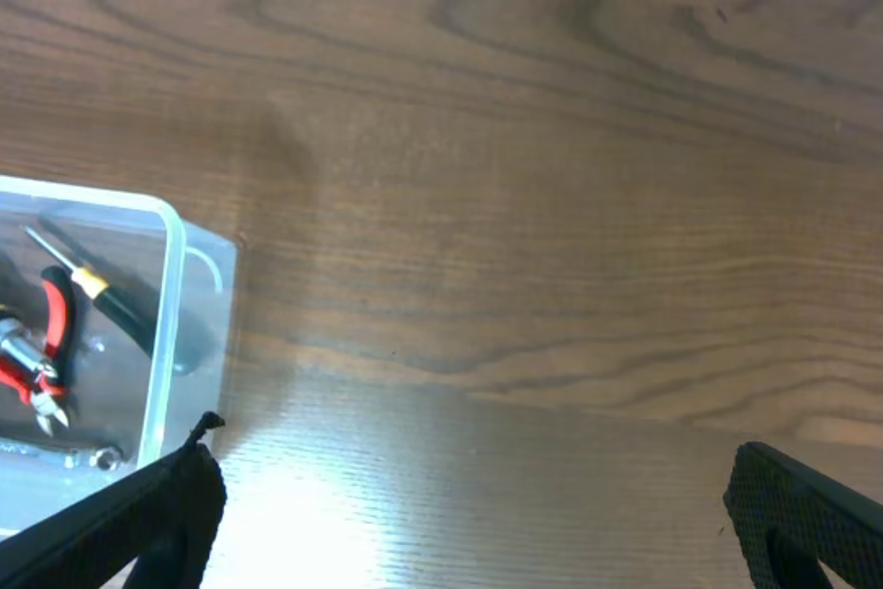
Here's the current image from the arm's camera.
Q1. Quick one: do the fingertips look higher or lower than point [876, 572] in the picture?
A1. In the picture, the fingertips appear higher than point [876, 572].

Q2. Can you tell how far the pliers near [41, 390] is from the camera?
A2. It's about 13.4 inches away.

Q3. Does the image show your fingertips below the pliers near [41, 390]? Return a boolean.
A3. True.

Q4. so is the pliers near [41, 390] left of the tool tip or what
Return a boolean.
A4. true

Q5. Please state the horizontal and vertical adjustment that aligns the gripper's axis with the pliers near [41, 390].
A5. Shift 11.0 inches left and 5.0 inches down.

